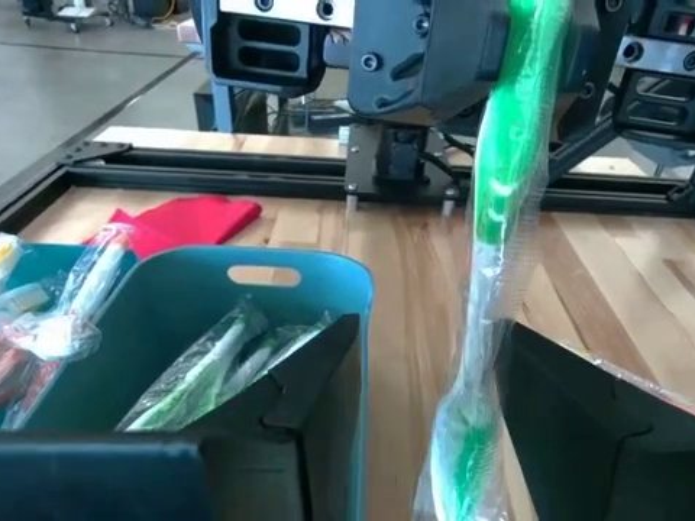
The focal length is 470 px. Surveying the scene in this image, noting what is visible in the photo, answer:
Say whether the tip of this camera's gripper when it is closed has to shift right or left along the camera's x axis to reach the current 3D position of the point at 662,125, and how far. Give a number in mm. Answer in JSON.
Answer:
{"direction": "right", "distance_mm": 95}

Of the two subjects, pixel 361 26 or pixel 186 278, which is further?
pixel 186 278

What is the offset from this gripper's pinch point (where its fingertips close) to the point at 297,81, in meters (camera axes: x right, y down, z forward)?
(-0.037, -0.084, 0.062)

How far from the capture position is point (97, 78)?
3.689 metres

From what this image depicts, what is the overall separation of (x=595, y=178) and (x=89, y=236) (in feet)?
1.879

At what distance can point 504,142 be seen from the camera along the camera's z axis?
0.281 ft

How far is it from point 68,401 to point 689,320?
455 millimetres

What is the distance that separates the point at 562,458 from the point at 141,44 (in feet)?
17.683

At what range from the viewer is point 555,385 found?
0.236 feet

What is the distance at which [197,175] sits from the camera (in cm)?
53.7

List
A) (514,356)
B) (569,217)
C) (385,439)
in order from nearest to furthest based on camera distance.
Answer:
(514,356), (385,439), (569,217)

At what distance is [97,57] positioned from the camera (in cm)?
417.2

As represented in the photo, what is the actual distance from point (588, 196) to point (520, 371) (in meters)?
0.526

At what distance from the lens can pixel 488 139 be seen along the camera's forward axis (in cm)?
8.8

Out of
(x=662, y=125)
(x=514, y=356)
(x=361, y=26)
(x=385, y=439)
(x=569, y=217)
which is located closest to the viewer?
(x=514, y=356)

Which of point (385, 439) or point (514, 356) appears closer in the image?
point (514, 356)

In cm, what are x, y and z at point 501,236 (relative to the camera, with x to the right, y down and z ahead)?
(2.9, -0.5, 8.7)

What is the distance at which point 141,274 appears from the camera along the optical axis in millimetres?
292

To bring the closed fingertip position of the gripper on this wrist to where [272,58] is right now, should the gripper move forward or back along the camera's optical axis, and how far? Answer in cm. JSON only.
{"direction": "forward", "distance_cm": 6.0}

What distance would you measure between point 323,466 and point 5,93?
13.810ft

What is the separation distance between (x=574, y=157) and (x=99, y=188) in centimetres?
52.7

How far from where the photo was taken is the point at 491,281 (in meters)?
0.088

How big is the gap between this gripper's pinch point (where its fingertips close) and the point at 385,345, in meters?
0.254

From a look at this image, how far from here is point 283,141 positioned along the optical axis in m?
0.674

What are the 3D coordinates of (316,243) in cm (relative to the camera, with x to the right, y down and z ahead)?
(-3.0, -1.6, 47.0)

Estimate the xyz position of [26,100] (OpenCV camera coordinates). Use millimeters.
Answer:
(-2123, -1063, 3289)

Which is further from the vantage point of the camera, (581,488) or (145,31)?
(145,31)
